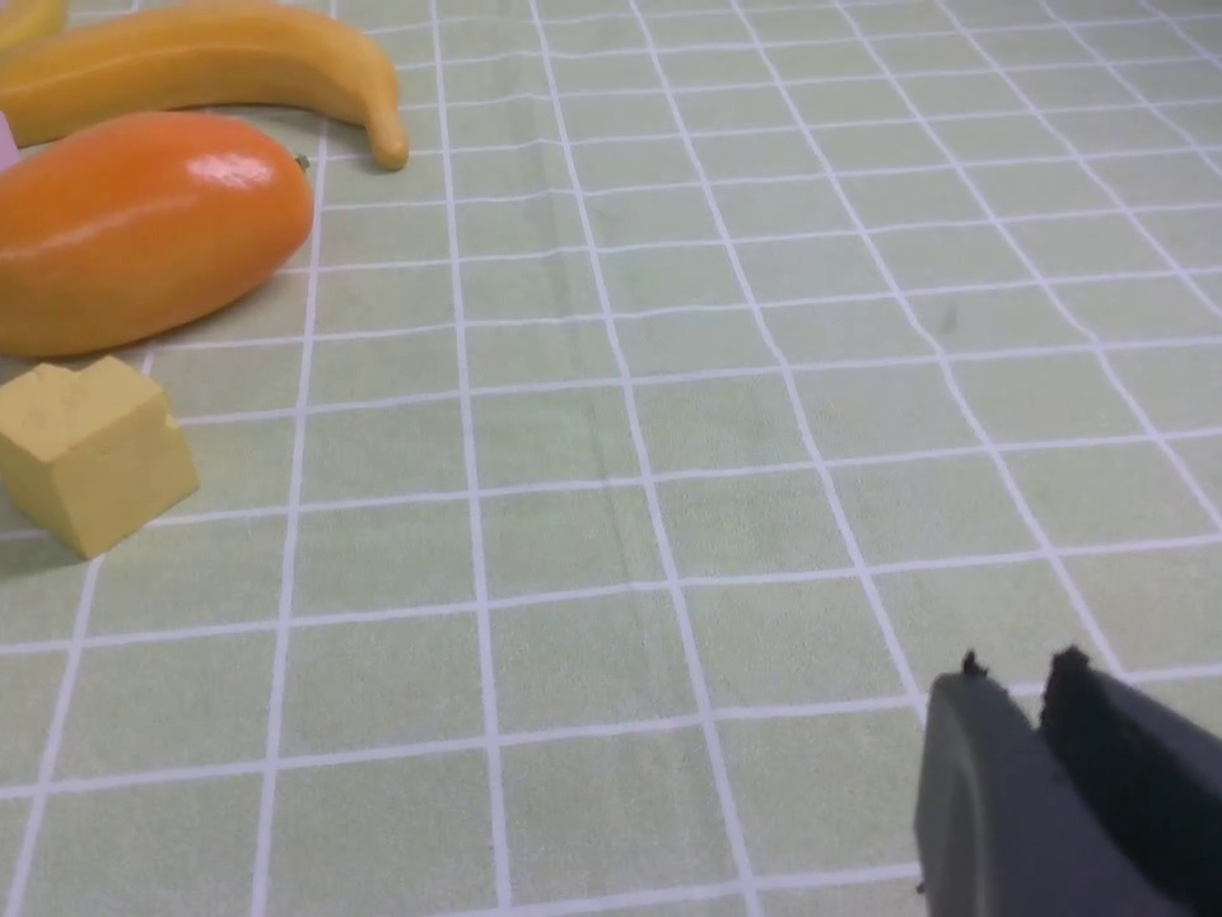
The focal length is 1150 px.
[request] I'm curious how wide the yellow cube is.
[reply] 4.9 centimeters
